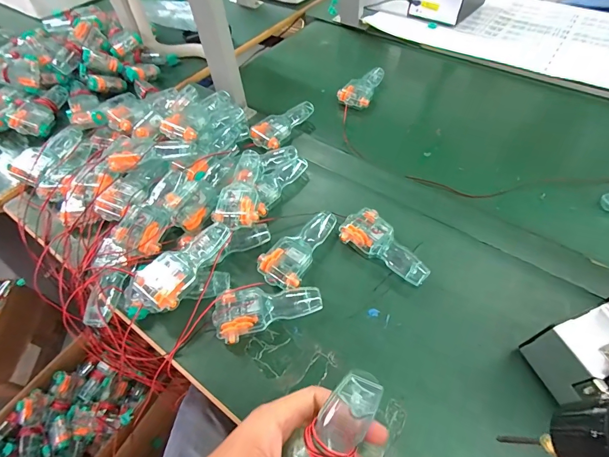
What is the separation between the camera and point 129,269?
42.9cm

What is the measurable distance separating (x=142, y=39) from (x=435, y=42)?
64.8 cm

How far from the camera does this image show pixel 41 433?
77.7cm

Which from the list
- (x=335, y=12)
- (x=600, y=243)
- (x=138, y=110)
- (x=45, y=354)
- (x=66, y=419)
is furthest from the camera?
(x=45, y=354)

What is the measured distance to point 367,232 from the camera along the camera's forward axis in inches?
17.59

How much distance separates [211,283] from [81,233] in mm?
203

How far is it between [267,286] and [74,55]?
0.616 metres

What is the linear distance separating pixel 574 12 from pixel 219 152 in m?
0.963

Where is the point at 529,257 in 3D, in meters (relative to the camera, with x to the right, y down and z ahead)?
(0.297, 0.039, 0.452)

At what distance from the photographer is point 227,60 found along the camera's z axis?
563 mm

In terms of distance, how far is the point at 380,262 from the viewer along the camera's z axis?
0.446 m

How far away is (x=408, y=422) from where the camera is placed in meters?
0.342

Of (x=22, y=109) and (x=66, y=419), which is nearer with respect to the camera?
(x=22, y=109)

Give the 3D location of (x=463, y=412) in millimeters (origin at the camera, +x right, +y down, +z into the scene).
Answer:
(154, 178, 332)

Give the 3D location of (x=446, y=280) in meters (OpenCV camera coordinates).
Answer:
(0.178, 0.065, 0.430)

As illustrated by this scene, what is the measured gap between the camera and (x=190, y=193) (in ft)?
1.460

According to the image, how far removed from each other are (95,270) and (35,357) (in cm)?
87.6

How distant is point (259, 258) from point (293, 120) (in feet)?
0.898

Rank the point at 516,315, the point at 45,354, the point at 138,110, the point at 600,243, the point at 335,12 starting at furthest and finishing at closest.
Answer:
1. the point at 45,354
2. the point at 335,12
3. the point at 138,110
4. the point at 600,243
5. the point at 516,315

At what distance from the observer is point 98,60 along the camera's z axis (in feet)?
2.112

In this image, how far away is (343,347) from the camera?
387 mm

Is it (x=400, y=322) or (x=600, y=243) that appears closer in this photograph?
(x=400, y=322)
